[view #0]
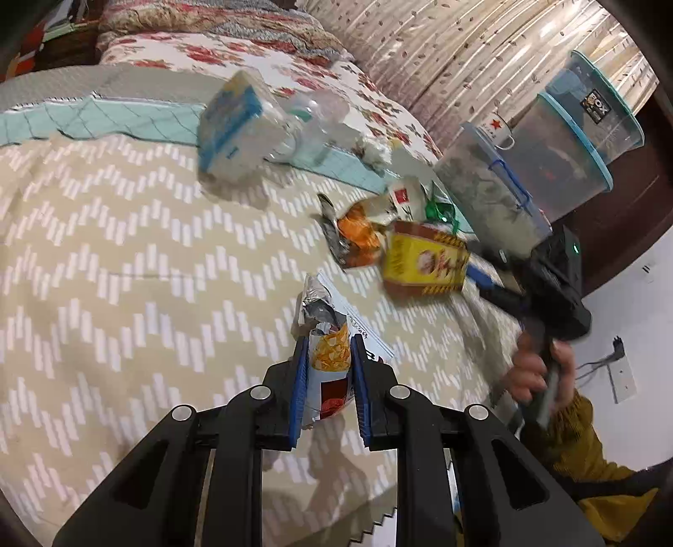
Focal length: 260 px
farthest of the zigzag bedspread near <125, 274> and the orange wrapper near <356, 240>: the orange wrapper
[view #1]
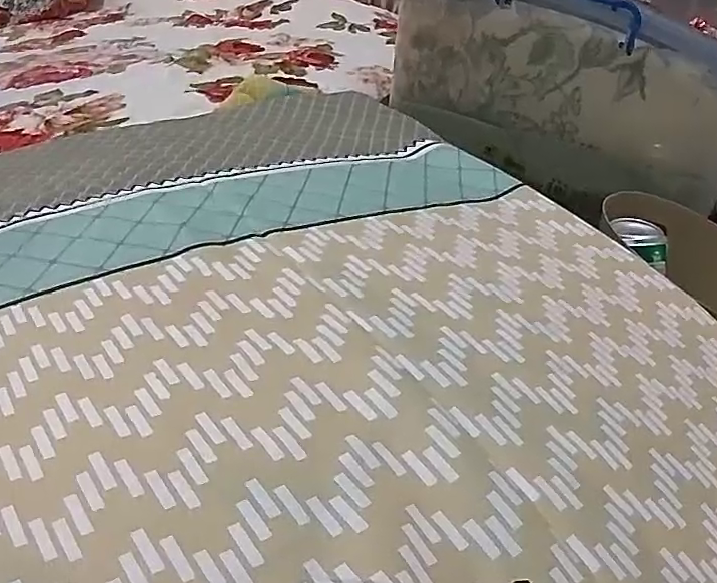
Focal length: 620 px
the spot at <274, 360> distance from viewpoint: 0.244 m
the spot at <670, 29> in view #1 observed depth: 0.503 m
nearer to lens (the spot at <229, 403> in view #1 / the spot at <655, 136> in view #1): the spot at <229, 403> in view #1
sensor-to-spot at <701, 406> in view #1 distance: 0.287 m
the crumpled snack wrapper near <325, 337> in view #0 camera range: 0.104 m
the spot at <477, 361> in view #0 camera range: 0.257 m
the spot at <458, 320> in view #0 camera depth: 0.269 m
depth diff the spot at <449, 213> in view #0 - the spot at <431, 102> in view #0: -0.841 m
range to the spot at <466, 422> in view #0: 0.064 m
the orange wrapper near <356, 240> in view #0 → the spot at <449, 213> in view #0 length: 0.141 m
